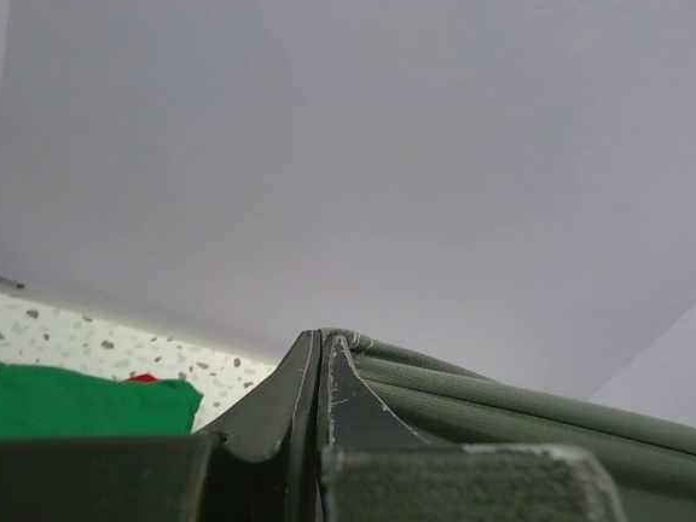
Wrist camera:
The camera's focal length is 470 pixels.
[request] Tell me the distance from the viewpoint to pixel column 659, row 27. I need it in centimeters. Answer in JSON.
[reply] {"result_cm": 59.6}
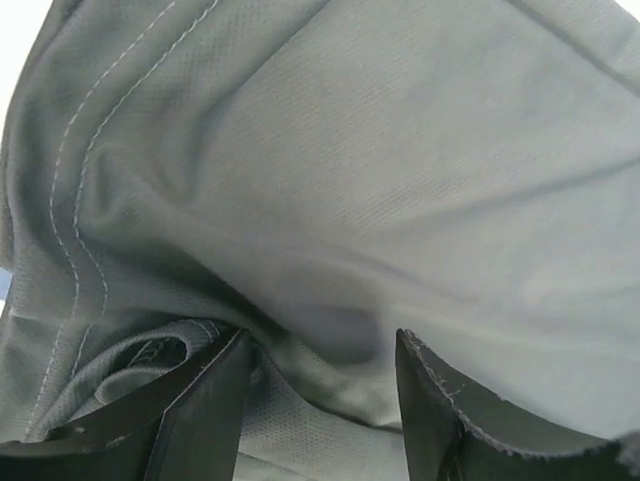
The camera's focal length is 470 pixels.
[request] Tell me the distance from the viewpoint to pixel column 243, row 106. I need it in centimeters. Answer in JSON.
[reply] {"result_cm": 12.8}
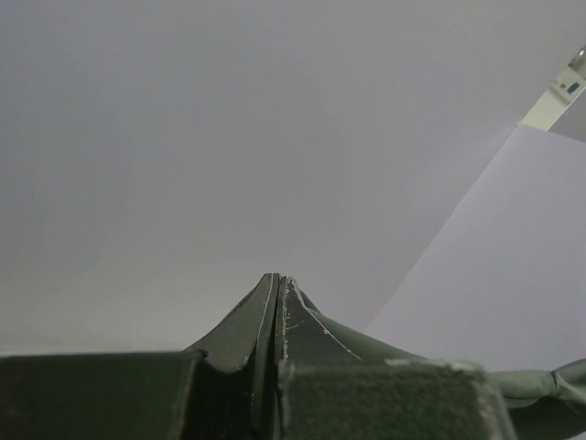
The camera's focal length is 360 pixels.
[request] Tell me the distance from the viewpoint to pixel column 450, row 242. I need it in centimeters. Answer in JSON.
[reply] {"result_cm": 101.8}
